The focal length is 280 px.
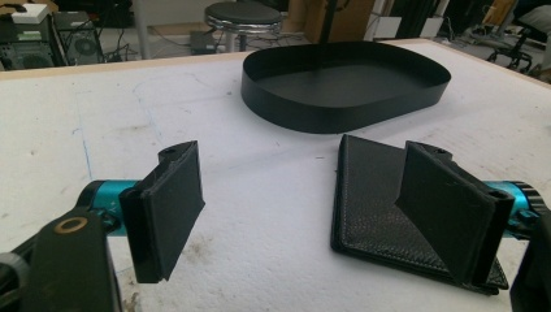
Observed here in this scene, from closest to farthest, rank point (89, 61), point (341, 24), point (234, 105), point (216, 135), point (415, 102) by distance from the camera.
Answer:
1. point (216, 135)
2. point (234, 105)
3. point (415, 102)
4. point (89, 61)
5. point (341, 24)

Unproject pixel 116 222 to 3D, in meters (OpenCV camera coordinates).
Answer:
(-0.042, 0.018, 0.074)

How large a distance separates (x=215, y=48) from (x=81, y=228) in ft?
7.20

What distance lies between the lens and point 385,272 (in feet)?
0.54

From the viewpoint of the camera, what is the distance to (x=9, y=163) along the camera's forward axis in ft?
0.64

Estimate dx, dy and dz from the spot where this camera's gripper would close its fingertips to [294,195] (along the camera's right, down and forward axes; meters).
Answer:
(0.004, 0.021, 0.092)

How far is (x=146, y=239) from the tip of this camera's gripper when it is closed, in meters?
0.06

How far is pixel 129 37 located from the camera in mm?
2018

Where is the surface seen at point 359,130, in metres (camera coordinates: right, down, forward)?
(0.085, -0.026, 0.286)

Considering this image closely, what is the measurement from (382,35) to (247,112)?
2.14m

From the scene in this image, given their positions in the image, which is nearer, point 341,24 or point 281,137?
point 281,137

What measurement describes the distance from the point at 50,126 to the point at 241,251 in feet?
0.65

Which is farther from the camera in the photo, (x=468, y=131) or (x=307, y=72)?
(x=307, y=72)

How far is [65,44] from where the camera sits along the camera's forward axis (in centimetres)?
126.8

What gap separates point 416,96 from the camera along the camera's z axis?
31.8cm

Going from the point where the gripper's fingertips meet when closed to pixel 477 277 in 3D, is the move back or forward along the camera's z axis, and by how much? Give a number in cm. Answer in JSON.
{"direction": "back", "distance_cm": 4.2}

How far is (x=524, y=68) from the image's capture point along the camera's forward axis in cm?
253.2

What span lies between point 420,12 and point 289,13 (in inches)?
57.77

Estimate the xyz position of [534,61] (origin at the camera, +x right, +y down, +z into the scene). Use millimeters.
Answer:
(2352, -857, 2546)

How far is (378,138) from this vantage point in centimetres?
27.9

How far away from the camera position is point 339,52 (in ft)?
1.38

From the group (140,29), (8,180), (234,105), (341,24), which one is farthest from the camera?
(341,24)

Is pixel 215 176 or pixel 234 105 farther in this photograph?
pixel 234 105

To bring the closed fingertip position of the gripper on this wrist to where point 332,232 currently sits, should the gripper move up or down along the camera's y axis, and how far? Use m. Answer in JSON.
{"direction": "down", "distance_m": 0.041}

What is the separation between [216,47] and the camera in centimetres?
205.8

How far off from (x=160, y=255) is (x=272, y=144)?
183 mm

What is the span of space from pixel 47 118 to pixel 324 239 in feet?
0.82
